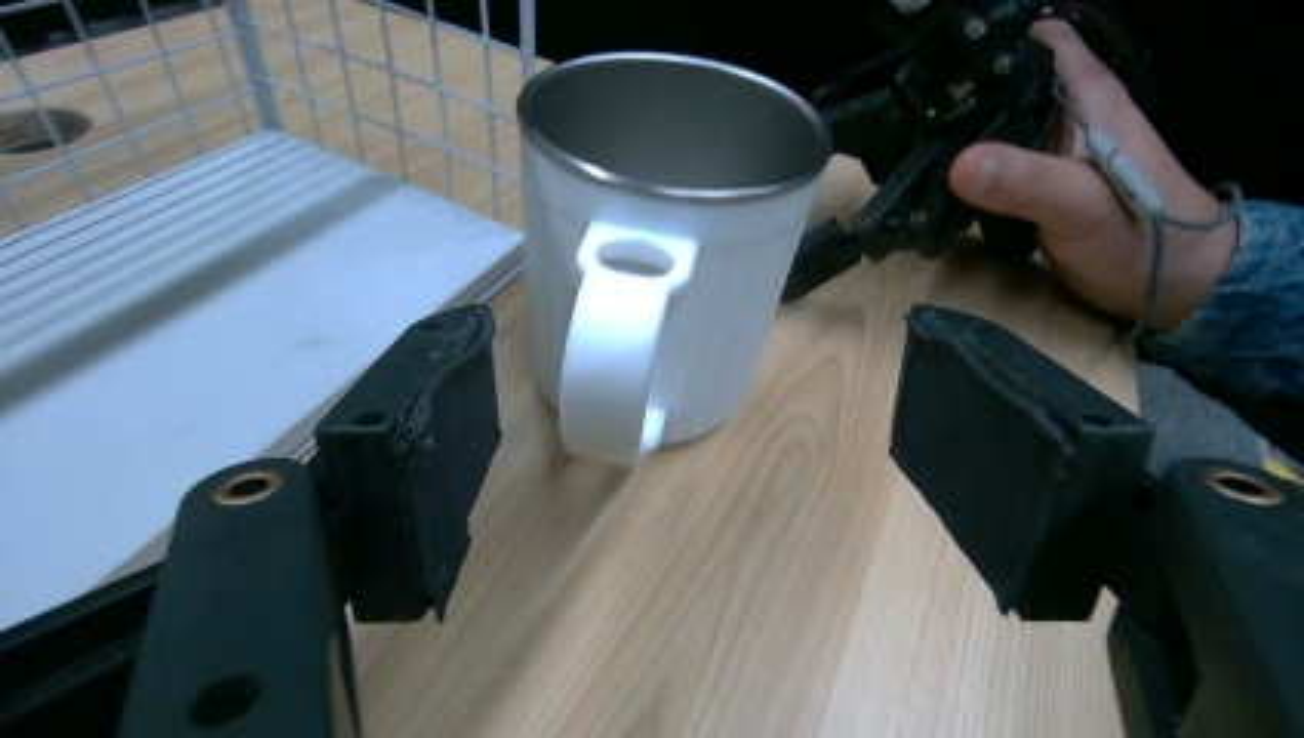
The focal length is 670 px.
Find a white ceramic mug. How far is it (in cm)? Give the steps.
Position in the image: (678, 149)
Edge pixels: (669, 56), (691, 437)
Apparent size = sqrt((691 - 669)^2 + (437 - 56)^2) = 382 px
Actual size: about 12.4 cm
Depth = focal length * actual size / apparent size = 670 * 12.4 / 382 = 21.7 cm
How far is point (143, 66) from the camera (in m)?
0.385
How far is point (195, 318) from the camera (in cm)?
22.7
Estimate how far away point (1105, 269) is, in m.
0.265
